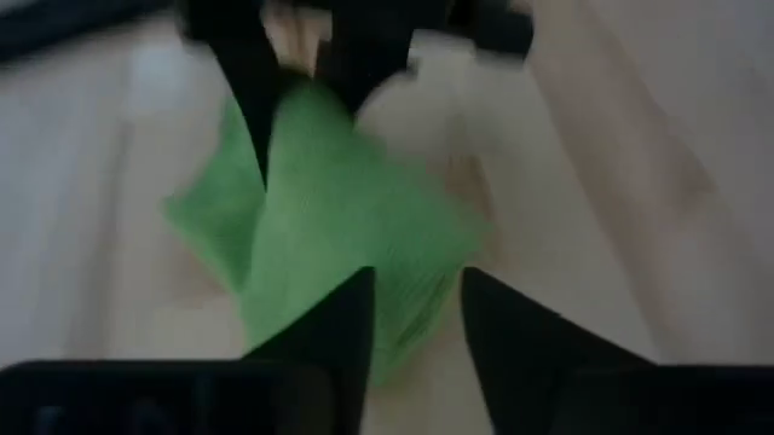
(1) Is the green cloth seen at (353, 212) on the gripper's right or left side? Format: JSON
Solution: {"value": "left"}
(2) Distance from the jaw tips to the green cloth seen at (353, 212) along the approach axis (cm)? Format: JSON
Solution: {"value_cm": 3.9}
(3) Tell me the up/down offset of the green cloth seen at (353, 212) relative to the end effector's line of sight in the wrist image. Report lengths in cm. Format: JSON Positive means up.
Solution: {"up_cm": 1.0}
